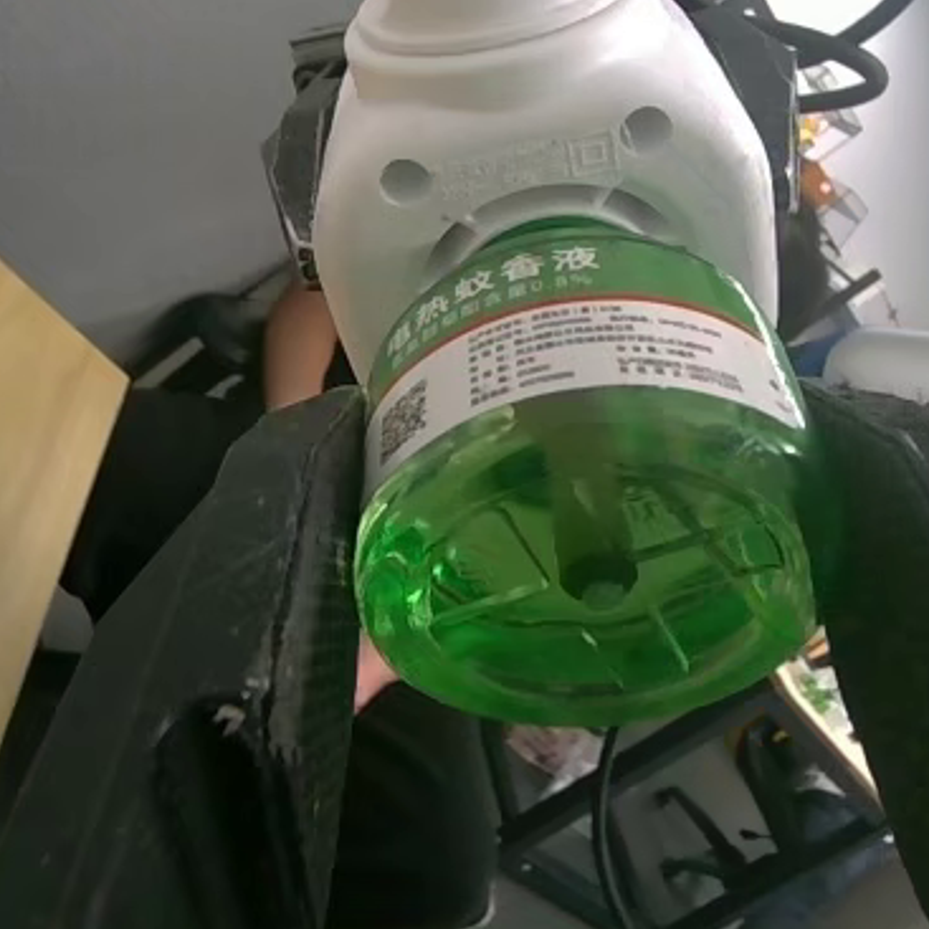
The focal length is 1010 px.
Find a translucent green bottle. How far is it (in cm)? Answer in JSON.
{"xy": [593, 482], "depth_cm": 7.8}
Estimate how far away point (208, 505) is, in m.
0.07
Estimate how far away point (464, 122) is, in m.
0.10
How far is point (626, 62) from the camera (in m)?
0.10
